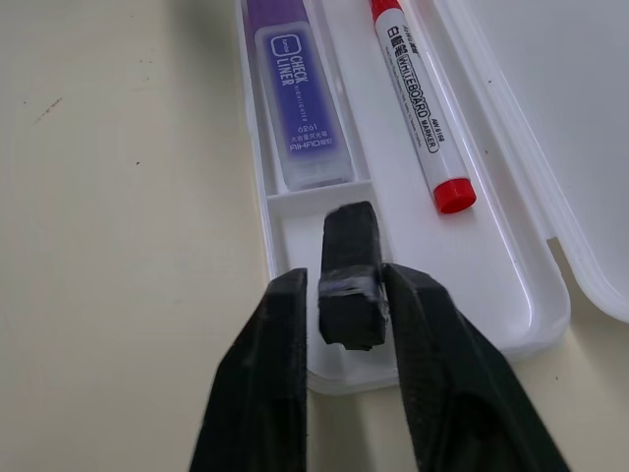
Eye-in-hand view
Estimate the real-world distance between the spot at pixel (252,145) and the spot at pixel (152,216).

~4.8 cm

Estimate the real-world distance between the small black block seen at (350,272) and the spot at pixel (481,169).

~8.0 cm

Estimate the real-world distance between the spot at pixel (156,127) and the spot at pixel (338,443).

~14.0 cm

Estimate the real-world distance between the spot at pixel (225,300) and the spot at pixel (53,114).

~11.8 cm

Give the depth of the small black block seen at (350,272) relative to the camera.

~9.7 cm

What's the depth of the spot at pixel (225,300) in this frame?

~13.4 cm

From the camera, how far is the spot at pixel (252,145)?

~15.5 cm

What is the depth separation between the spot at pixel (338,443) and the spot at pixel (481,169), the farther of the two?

~3.1 cm

